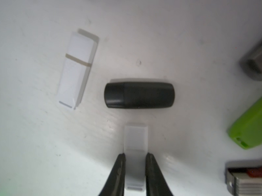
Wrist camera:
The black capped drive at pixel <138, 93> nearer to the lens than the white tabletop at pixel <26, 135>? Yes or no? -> yes
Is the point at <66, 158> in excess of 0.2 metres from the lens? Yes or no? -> no
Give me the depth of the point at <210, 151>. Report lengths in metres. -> About 0.087 metres.
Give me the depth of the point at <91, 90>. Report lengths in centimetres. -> I'd estimate 8.7 centimetres.
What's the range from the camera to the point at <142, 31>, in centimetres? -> Approximately 7.5 centimetres.
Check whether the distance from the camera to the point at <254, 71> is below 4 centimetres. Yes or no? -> no
